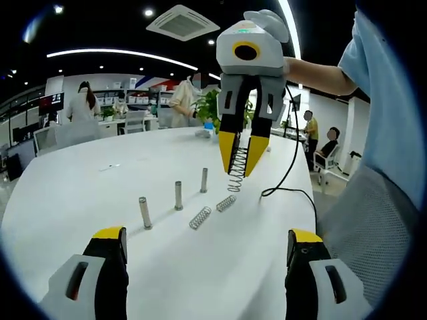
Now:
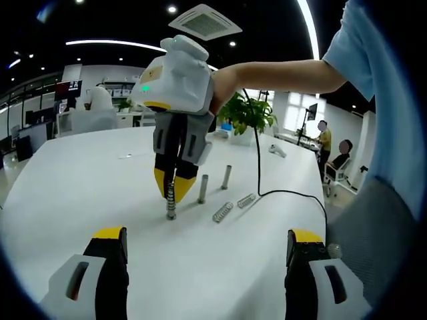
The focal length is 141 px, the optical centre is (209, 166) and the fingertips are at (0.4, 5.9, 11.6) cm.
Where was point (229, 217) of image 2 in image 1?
[208, 222]
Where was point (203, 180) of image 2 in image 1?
[177, 187]
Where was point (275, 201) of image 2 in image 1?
[259, 200]
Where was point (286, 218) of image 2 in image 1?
[271, 216]
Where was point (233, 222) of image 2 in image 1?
[212, 227]
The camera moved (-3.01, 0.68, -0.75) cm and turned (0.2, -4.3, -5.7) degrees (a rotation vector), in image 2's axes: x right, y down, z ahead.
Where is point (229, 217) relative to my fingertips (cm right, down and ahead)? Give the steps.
In image 1: (208, 222)
Lens distortion: too large to triangulate
Depth by eye ≈ 24.3 cm
Right of the camera ≈ 3.6 cm
Down from the camera ≈ 9.2 cm
Offset = (right, down, depth) - fingertips = (3.6, 9.2, 24.3) - (0.4, 5.9, 11.6) = (3.2, 3.3, 12.7) cm
Between the fingers? no
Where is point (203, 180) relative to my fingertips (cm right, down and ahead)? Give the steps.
In image 1: (177, 187)
Lens distortion: small
Corrected for the turn = (177, 187) rotated by (-0.2, 4.3, 5.7) degrees = (186, 184)
Disparity in x = 186 - 203 = -17 px
Pixels from centre = 186 - 209 = -23 px
Depth = (focal length * move right - pixels from centre * move ahead) / disparity = (141 * (-3.01) - (-23) * (-0.75)) / (-17) = (-424.41 - 17.25) / (-17) = -441.66 / (-17) = 26.0 cm
Right of the camera = (x - centre x) * depth / focal length = (203 - 209) * 26.0 / 141 = -1.1 cm
Down from the camera = (y - centre y) * depth / focal length = (180 - 166) * 26.0 / 141 = 2.6 cm
Offset = (right, down, depth) - fingertips = (-1.1, 2.6, 26.0) - (0.4, 5.9, 11.6) = (-1.5, -3.3, 14.4) cm
Between the fingers? no
